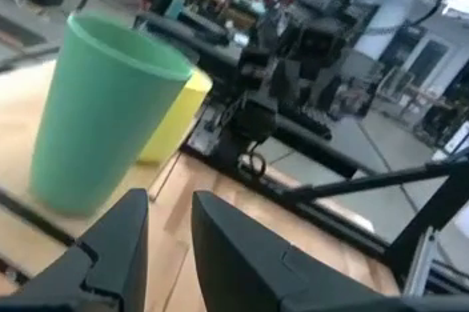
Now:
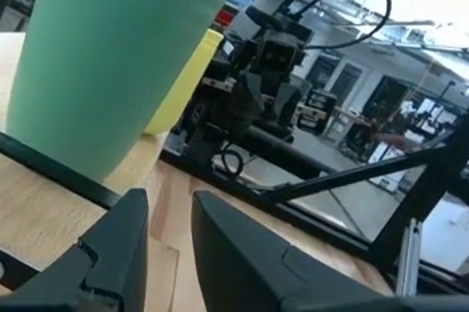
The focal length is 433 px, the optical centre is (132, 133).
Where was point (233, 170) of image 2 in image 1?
[258, 170]
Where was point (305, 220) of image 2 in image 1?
[324, 221]
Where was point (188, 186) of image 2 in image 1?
[213, 182]
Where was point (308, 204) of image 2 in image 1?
[335, 204]
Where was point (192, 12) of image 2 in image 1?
[143, 114]
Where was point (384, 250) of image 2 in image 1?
[401, 252]
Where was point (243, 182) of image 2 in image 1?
[266, 181]
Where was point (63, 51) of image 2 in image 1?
[61, 133]
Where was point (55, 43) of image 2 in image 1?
[57, 127]
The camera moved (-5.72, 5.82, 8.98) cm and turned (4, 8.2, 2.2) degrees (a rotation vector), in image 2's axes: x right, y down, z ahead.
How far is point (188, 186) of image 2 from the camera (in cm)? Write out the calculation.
In image 1: (213, 182)
Lens distortion: small
Corrected for the turn = (213, 182) rotated by (-4, -8.2, -2.2) degrees = (153, 210)
Parallax in x = 153 - 188 = -35 px
Pixels from centre = 153 - 132 = 21 px
Depth = (focal length * move right - pixels from centre * move ahead) / parallax = (433 * (-5.72) - 21 * 8.98) / (-35) = (-2476.76 - 188.58) / (-35) = -2665.34 / (-35) = 76.2 cm
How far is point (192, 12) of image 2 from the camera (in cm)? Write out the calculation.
In image 1: (143, 114)
Lens distortion: small
Corrected for the turn = (143, 114) rotated by (-4, -8.2, -2.2) degrees = (81, 145)
Parallax in y = 145 - 12 = 133 px
Pixels from centre = 145 - 133 = 12 px
Depth = (focal length * move down - pixels from centre * move ahead) / parallax = (433 * 5.82 - 12 * 8.98) / 133 = (2520.06 - 107.76) / 133 = 2412.3 / 133 = 18.1 cm
